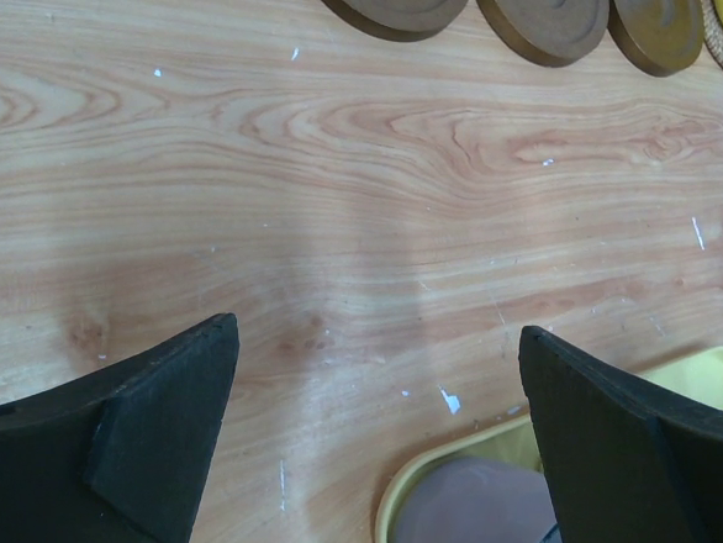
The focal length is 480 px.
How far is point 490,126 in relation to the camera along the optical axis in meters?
0.279

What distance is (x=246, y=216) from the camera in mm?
216

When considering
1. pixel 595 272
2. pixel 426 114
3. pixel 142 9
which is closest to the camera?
pixel 142 9

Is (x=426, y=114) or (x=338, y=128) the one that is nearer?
(x=338, y=128)

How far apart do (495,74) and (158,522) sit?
0.280 m

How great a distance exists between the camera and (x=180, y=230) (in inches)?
8.03

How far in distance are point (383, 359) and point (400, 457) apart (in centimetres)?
4.8

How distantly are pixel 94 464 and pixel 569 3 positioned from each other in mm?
355

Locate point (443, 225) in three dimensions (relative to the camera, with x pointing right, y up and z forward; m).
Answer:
(0.044, 0.025, 0.259)

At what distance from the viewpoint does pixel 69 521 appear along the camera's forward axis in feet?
0.240

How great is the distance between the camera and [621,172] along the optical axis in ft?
1.063

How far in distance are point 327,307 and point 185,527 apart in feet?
0.405

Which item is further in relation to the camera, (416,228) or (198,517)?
(416,228)

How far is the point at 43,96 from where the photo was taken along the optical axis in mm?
188

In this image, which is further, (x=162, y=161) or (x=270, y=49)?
(x=270, y=49)

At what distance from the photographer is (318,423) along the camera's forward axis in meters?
0.219

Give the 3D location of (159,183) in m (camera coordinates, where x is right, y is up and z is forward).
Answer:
(-0.084, 0.037, 0.202)

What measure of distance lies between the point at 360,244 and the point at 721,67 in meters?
0.378

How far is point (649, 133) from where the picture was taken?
342 mm

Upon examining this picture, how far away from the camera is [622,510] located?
0.083 m

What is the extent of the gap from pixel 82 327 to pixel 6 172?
6.3 centimetres

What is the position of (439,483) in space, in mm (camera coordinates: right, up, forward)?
(36, -97, 218)

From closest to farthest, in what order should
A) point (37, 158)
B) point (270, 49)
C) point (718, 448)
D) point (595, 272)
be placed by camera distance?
point (718, 448) → point (37, 158) → point (270, 49) → point (595, 272)
